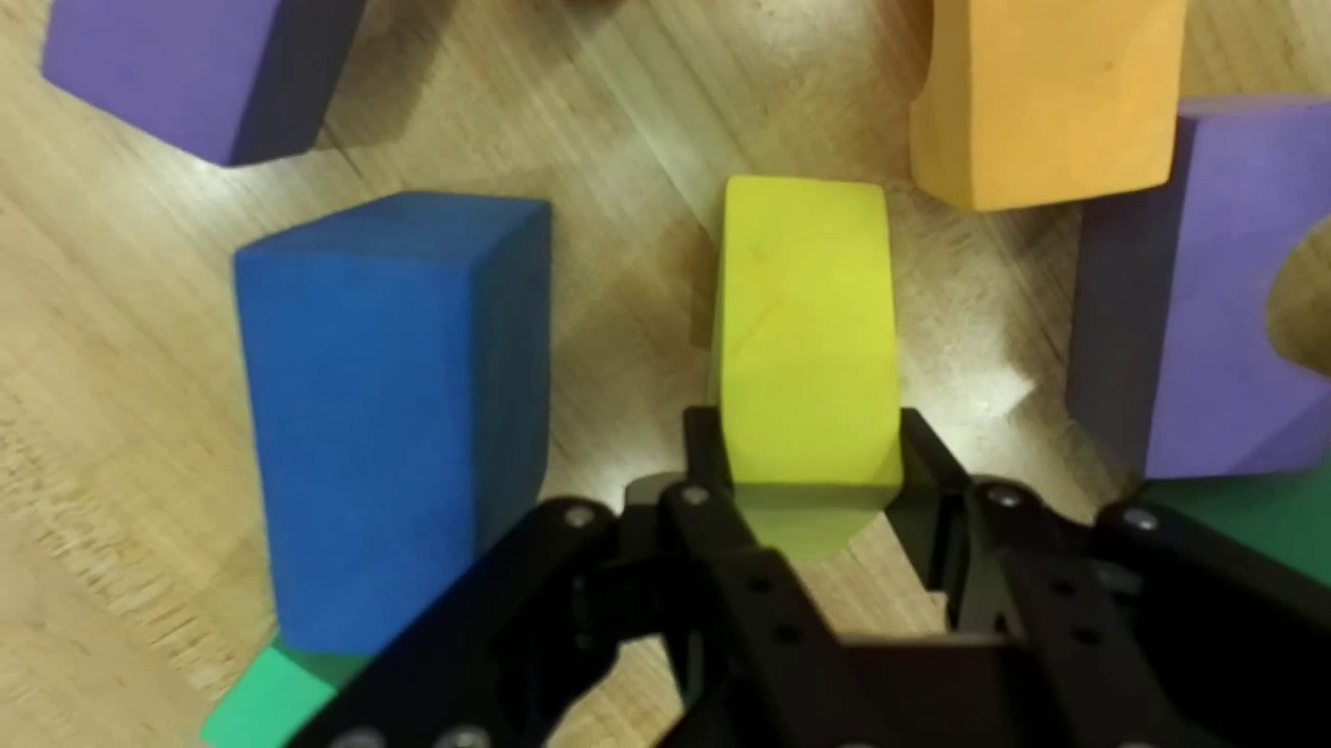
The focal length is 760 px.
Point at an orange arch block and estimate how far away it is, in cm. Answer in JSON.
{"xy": [1071, 103], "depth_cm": 14.0}
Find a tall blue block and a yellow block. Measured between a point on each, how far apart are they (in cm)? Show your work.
Tall blue block: pixel (364, 416), depth ≈ 12.4 cm
Yellow block: pixel (809, 311), depth ≈ 16.4 cm
Difference in the image plane ≈ 8.2 cm
Depth difference = 16.4 - 12.4 = 4.0 cm
Distance = sqrt(difference in the image plane^2 + depth difference^2) = sqrt(8.2^2 + 4.0^2) = 9.1 cm
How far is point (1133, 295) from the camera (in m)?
0.164
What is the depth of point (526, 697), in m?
0.097
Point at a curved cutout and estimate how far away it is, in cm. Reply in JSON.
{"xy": [1238, 301], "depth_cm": 15.1}
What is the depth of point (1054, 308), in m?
0.192
